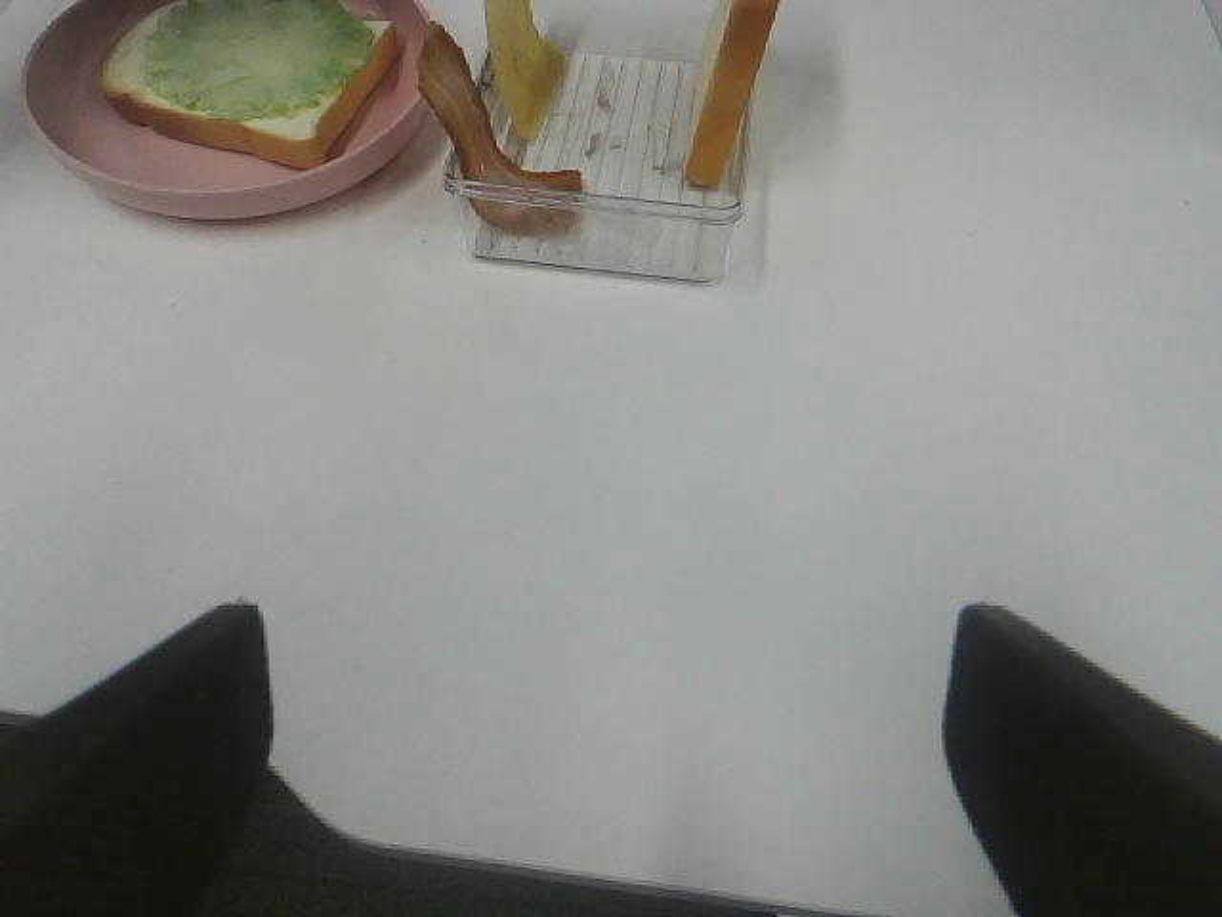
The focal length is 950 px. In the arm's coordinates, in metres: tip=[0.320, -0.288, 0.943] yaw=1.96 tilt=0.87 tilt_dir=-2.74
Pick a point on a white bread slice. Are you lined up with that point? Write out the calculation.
White bread slice: at (294, 142)
Going straight down, the gripper lands at: (610, 845)
Gap right in the picture ≈ -0.146 m
Gap up in the picture ≈ 0.310 m
Picture right, in the arm's axes = (cos(yaw), sin(yaw)) = (cos(1.96), sin(1.96)) = (-0.379, 0.925)
Picture up, in the arm's axes = (-sin(yaw), cos(yaw)) = (-0.925, -0.379)
Move = gap right × picture right + gap up × picture up = -0.146 × (-0.379, 0.925) + 0.310 × (-0.925, -0.379) = (-0.231, -0.253) m
New position = tip + move = (0.320, -0.288) + (-0.231, -0.253) = (0.089, -0.541) m
Length of the move = √((-0.231)² + (-0.253)²) = 0.343 m
Lined up (within 0.02 m)? 0.343 ≥ 0.02, so no
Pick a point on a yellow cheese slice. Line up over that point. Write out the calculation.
Yellow cheese slice: at (527, 65)
Going straight down, the gripper lands at: (610, 845)
Gap right in the picture ≈ -0.039 m
Gap up in the picture ≈ 0.372 m
Picture right, in the arm's axes = (cos(yaw), sin(yaw)) = (cos(1.96), sin(1.96)) = (-0.379, 0.925)
Picture up, in the arm's axes = (-sin(yaw), cos(yaw)) = (-0.925, -0.379)
Move = gap right × picture right + gap up × picture up = -0.039 × (-0.379, 0.925) + 0.372 × (-0.925, -0.379) = (-0.329, -0.177) m
New position = tip + move = (0.320, -0.288) + (-0.329, -0.177) = (-0.009, -0.465) m
Length of the move = √((-0.329)² + (-0.177)²) = 0.374 m
Already lined up (within 0.02 m)? 0.374 ≥ 0.02, so no
